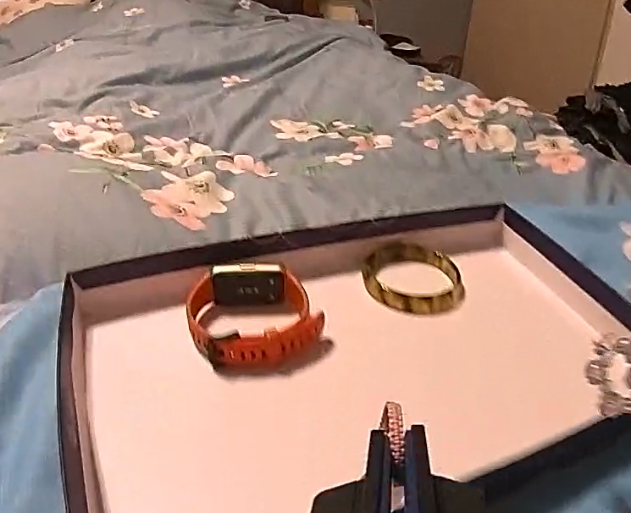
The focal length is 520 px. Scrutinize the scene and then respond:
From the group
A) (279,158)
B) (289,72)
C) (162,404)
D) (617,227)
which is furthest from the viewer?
(289,72)

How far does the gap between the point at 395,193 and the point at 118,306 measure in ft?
1.416

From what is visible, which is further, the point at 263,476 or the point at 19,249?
the point at 19,249

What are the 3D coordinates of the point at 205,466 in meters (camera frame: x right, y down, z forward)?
(-0.049, 0.087, 0.204)

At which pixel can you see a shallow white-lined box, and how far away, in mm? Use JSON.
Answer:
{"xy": [185, 443], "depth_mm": 215}

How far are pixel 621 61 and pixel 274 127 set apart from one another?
1545mm

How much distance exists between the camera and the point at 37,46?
1425 millimetres

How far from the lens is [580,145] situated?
0.803 metres

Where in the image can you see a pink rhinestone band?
[394,430]

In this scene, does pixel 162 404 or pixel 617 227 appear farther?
pixel 617 227

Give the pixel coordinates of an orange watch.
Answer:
[257, 316]

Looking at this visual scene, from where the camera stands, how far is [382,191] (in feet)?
2.124

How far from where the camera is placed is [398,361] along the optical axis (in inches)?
10.32

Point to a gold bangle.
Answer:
(413,279)

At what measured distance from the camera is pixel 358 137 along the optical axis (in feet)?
2.826

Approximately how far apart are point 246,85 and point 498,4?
1785 millimetres

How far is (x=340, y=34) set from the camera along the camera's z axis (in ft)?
4.700

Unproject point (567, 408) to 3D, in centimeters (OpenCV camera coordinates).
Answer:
(12.7, 7.6, 23.5)

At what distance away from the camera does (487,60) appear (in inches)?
95.72

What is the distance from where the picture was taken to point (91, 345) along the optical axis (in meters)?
0.264

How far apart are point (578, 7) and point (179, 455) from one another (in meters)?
2.266
